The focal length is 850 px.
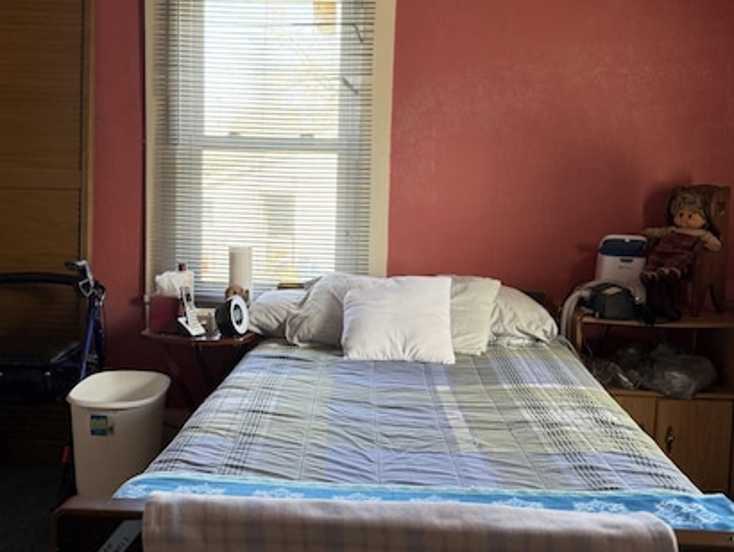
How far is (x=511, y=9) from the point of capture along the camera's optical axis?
3.53 m

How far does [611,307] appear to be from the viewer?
3.30m

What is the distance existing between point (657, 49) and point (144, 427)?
2543mm

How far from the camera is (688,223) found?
11.2 feet

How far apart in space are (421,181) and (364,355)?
0.95 meters

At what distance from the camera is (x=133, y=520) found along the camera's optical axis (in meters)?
1.33

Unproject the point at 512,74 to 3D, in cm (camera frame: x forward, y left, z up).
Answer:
(356, -61, 84)

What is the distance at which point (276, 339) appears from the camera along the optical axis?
10.8ft

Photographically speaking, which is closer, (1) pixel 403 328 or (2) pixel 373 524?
(2) pixel 373 524

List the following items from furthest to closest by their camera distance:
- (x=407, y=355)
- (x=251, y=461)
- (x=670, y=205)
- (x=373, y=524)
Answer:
1. (x=670, y=205)
2. (x=407, y=355)
3. (x=251, y=461)
4. (x=373, y=524)

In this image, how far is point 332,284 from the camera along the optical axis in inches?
132

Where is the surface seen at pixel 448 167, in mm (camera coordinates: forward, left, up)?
(3596, -342, 458)

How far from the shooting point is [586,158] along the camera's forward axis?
360 centimetres

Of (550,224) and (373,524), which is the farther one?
(550,224)

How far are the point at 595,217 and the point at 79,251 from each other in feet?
7.19

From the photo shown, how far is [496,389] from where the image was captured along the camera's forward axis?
268 centimetres

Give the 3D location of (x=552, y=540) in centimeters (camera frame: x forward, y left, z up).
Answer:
(129, -27, -39)

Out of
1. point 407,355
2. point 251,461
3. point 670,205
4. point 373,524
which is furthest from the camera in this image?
point 670,205

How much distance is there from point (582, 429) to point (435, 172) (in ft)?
5.17

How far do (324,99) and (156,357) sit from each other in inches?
52.9

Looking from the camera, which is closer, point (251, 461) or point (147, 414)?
point (251, 461)

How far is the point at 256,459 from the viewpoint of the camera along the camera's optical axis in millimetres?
1977

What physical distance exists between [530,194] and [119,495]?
243 centimetres
